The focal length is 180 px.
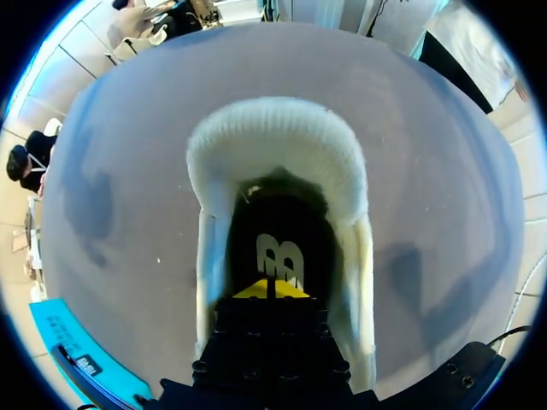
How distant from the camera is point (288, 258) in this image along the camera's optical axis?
10.2 cm

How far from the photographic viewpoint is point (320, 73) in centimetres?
16.5

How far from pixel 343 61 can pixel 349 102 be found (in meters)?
0.083

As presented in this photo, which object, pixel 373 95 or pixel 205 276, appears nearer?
pixel 205 276

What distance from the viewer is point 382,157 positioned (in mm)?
148

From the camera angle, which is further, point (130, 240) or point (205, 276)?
point (130, 240)

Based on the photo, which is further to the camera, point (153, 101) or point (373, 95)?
point (153, 101)

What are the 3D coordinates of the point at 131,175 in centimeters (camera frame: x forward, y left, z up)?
(16.7, 17.0, 4.1)

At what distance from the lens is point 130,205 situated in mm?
163

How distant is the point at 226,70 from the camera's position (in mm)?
175

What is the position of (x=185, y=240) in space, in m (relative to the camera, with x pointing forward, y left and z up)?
(0.153, 0.080, -0.029)

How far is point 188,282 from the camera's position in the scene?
0.148m

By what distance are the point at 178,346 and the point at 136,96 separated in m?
0.361

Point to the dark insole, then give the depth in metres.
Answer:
[281, 257], 0.102 metres

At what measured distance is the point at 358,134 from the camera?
0.501ft

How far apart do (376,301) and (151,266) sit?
0.226m

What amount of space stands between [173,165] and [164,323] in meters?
0.173

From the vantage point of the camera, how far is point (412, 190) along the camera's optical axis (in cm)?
14.2
